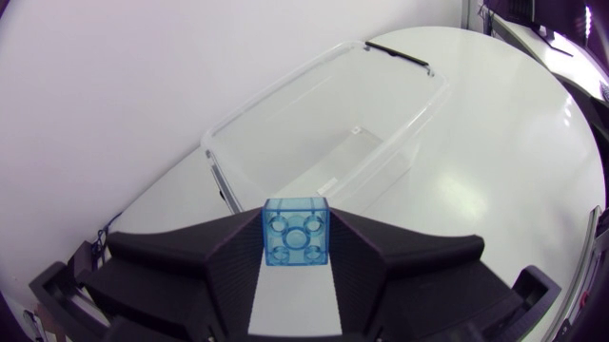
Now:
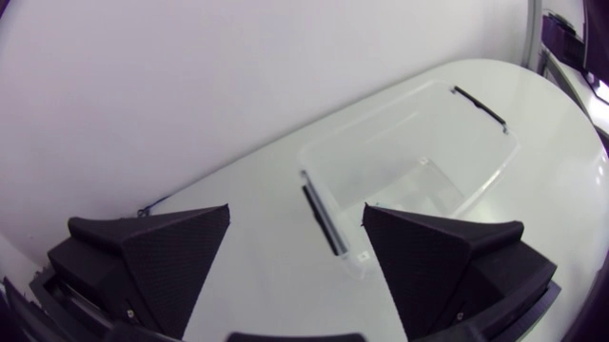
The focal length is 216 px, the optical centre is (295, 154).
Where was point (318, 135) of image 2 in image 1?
[248, 125]
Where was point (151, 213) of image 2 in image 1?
[109, 231]
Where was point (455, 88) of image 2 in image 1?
[367, 44]
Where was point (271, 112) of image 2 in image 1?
[199, 110]
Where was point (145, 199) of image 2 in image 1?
[102, 218]
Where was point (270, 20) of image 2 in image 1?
[184, 20]
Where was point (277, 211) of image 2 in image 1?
[213, 205]
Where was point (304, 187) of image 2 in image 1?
[211, 167]
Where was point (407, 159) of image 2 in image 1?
[338, 130]
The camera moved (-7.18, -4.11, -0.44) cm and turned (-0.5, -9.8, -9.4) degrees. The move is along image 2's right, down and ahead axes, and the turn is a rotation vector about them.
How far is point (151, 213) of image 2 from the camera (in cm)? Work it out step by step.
In image 1: (109, 231)
Lens distortion: too large to triangulate
Depth by eye ≈ 57.8 cm
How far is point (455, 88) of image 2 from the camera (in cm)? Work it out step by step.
In image 1: (367, 44)
Lens distortion: too large to triangulate
Depth by eye ≈ 26.3 cm
